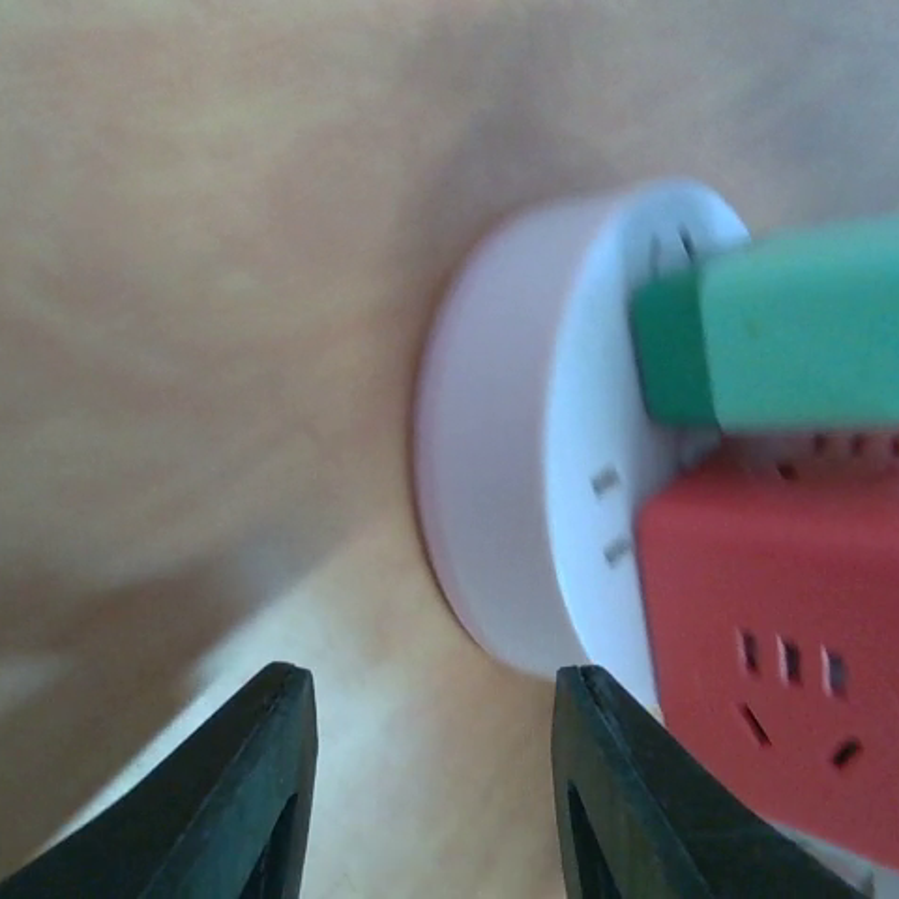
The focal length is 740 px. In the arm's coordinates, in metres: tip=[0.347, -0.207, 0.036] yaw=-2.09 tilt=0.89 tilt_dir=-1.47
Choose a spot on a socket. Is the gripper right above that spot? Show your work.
Socket: pixel (512, 471)
Where the gripper would land: (313, 661)
Error right in the image ≈ 0.019 m
Error up in the image ≈ 0.031 m
Image right, in the arm's axes = (cos(yaw), sin(yaw)) = (cos(-2.09), sin(-2.09)) = (-0.496, -0.868)
Image up, in the arm's axes = (-sin(yaw), cos(yaw)) = (0.868, -0.496)
Move = error right × image right + error up × image up = 0.019 × (-0.496, -0.868) + 0.031 × (0.868, -0.496) = (0.017, -0.032) m
Target = tip + move = (0.347, -0.207) + (0.017, -0.032) = (0.364, -0.239) m
Length of the move = √(0.017² + (-0.032)²) = 0.036 m
Lined up (within 0.02 m)? 0.036 ≥ 0.02, so no
